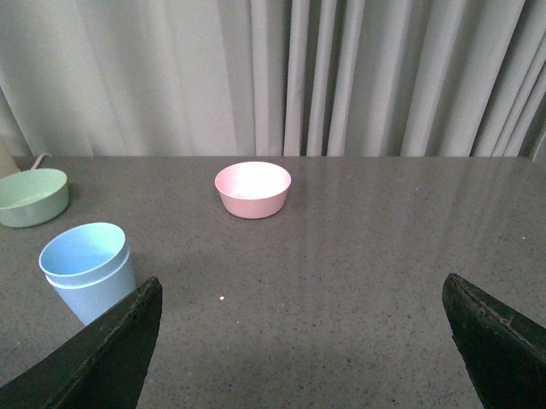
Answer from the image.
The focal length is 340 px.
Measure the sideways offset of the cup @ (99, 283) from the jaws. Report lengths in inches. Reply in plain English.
Compared with the fingertips, the cup @ (99, 283) sits off to the side by 6.5 inches left.
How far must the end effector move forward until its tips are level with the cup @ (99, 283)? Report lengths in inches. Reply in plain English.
Moving straight along its axis, the tool tip reaches the level of the cup @ (99, 283) after 6.1 inches.
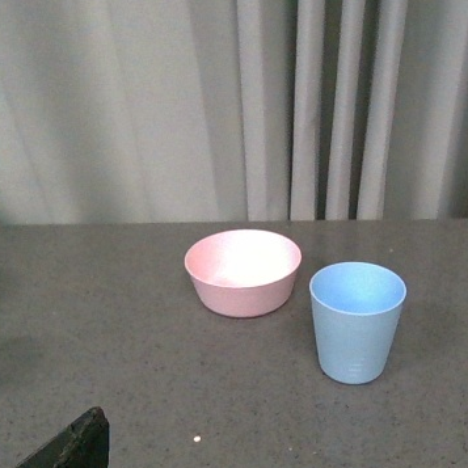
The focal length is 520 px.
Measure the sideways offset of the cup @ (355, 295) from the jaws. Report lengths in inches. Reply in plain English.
Compared with the fingertips, the cup @ (355, 295) sits off to the side by 2.3 inches right.
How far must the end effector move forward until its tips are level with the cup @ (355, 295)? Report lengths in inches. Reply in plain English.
Moving straight along its axis, the tool tip reaches the level of the cup @ (355, 295) after 12.7 inches.
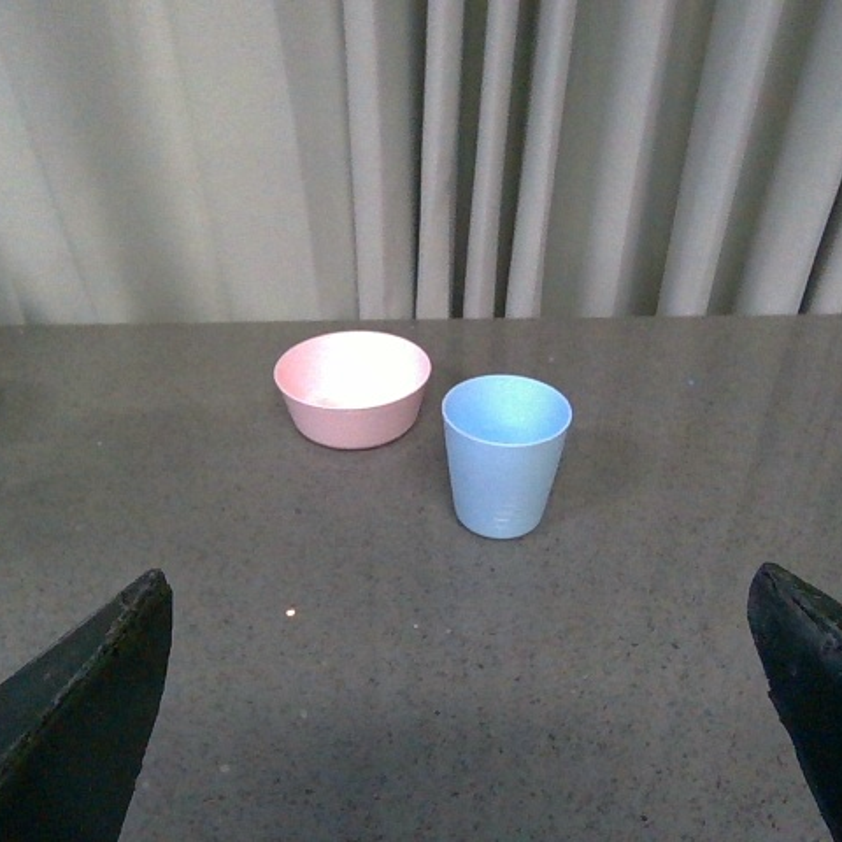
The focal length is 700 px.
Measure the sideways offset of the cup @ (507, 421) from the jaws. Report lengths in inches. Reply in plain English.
Compared with the fingertips, the cup @ (507, 421) sits off to the side by 2.4 inches right.
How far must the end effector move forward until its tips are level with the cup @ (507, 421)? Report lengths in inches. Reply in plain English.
Moving straight along its axis, the tool tip reaches the level of the cup @ (507, 421) after 12.7 inches.
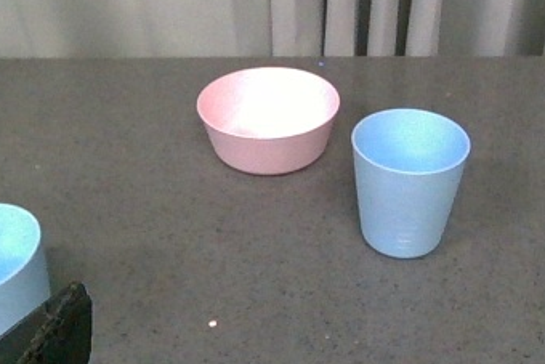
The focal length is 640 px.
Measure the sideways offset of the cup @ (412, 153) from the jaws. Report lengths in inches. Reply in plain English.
Compared with the fingertips, the cup @ (412, 153) sits off to the side by 2.8 inches right.
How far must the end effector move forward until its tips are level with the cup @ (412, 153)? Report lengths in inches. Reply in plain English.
Moving straight along its axis, the tool tip reaches the level of the cup @ (412, 153) after 12.6 inches.
